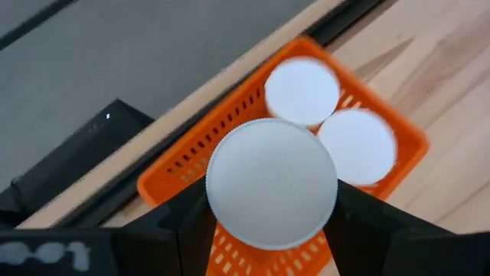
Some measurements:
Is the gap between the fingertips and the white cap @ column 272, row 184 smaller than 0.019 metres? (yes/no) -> No.
